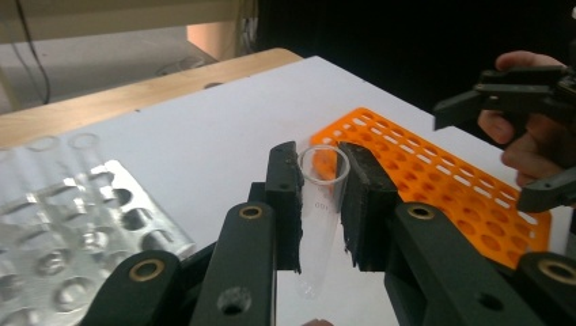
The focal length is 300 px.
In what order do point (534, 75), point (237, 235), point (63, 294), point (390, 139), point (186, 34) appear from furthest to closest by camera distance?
point (186, 34) → point (390, 139) → point (534, 75) → point (63, 294) → point (237, 235)

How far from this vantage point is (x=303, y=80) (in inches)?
21.30

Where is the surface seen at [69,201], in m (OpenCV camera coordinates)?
(-0.144, 0.025, 0.193)

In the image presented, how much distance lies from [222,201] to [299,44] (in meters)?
1.278

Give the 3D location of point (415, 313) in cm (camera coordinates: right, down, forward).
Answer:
(2.9, 3.4, 6.7)

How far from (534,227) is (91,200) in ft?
1.259

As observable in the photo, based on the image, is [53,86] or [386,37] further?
[53,86]

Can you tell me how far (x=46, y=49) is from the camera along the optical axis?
1815mm

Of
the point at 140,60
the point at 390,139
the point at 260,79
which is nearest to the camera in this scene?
the point at 390,139

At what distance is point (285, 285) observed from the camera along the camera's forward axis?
0.253 meters

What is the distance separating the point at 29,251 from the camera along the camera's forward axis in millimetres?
166

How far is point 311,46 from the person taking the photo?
1386 millimetres

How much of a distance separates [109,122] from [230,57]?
5.450 feet

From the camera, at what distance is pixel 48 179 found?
180 mm

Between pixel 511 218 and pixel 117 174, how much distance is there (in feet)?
1.177

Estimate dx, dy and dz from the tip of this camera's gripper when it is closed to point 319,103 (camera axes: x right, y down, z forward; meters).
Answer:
(0.043, -0.100, 0.378)

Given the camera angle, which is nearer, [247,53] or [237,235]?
[237,235]

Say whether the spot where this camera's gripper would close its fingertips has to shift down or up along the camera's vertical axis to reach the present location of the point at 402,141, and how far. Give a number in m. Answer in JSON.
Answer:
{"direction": "up", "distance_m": 0.028}

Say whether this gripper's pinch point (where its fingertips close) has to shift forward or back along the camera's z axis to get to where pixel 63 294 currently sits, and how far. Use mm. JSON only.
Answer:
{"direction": "forward", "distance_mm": 41}

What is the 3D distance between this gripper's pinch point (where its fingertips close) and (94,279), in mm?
140

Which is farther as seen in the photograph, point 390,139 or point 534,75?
point 390,139

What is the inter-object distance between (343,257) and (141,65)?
1972mm

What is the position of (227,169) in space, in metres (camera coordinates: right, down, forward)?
(-0.070, 0.007, 0.344)

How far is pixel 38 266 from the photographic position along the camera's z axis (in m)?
0.160

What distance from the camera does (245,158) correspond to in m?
0.362

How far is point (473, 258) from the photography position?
5.9 cm

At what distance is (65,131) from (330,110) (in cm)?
37.1
